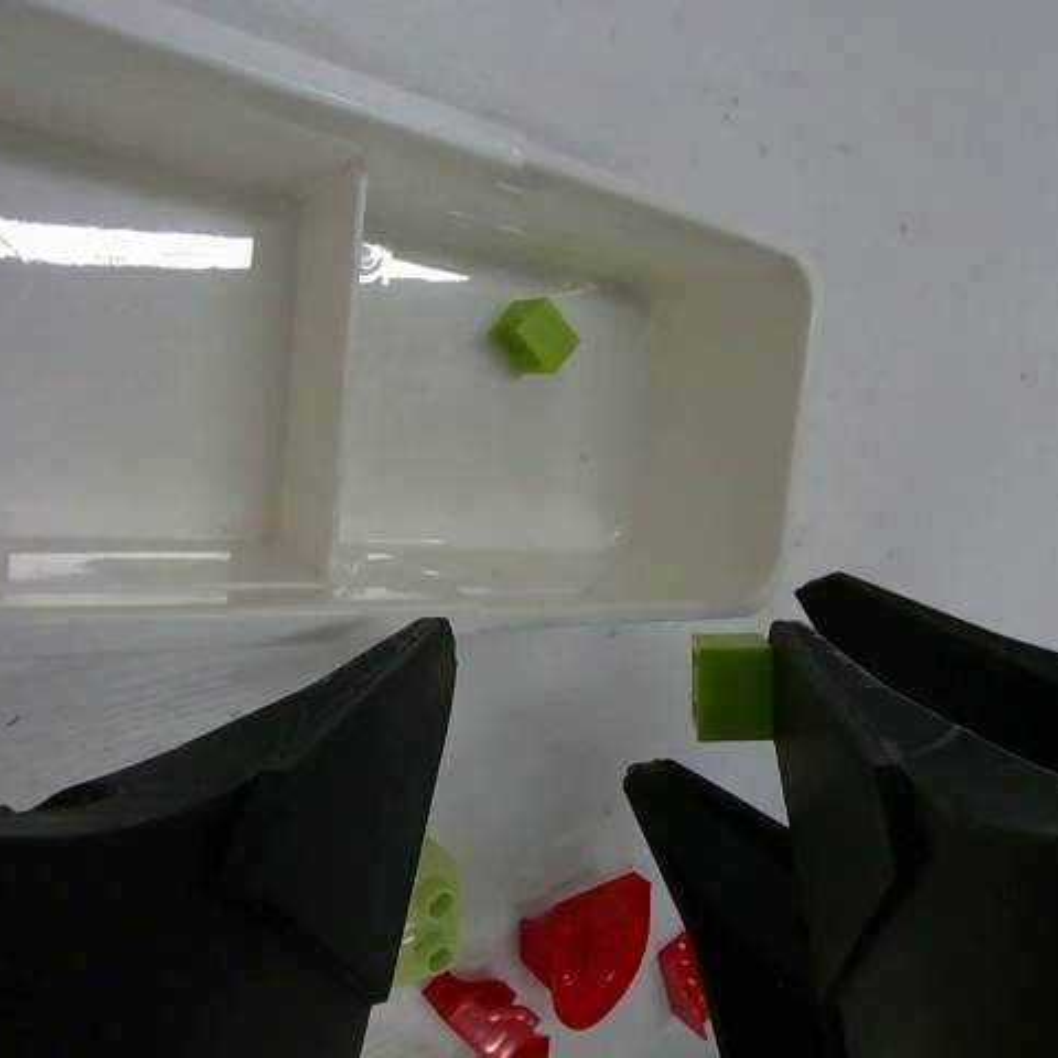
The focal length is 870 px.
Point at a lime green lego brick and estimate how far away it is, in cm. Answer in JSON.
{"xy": [433, 920], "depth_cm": 22.6}
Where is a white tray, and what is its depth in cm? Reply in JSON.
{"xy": [236, 408], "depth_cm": 19.3}
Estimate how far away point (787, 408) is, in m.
0.234
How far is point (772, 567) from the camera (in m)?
0.237
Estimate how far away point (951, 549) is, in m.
0.407
